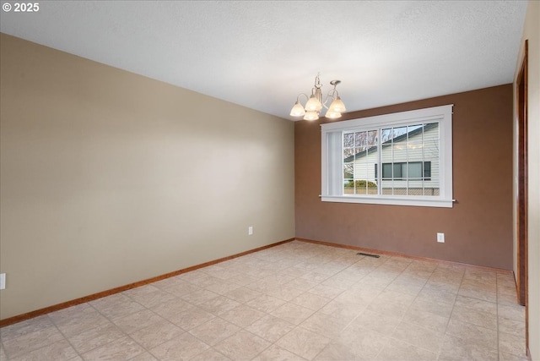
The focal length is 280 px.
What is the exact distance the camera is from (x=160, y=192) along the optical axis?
132 inches

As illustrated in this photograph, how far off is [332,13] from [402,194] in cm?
321

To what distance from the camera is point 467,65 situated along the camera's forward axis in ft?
9.46

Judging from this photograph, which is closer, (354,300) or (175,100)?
(354,300)

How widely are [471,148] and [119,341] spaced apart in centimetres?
444

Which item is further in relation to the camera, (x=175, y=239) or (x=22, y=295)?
(x=175, y=239)

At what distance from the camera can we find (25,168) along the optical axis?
237cm

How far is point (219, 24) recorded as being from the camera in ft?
7.02

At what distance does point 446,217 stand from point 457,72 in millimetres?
1941

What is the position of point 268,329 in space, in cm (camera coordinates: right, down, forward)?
(-1, 118, 220)

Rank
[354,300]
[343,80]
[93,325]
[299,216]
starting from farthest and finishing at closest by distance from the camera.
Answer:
1. [299,216]
2. [343,80]
3. [354,300]
4. [93,325]

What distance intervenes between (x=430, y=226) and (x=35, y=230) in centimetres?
466

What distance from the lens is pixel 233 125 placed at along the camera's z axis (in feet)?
14.0

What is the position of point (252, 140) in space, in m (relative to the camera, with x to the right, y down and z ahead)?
(-0.29, -0.66, 4.61)

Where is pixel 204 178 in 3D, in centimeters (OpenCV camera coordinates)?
(-91, -2, 386)

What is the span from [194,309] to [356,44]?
278 cm

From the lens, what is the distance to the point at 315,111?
286 cm

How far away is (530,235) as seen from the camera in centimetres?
178

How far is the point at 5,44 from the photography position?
7.48 ft

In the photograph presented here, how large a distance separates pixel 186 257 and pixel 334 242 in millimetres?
2586

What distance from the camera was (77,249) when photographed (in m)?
2.66

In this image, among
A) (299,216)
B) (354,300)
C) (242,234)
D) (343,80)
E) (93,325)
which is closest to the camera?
(93,325)
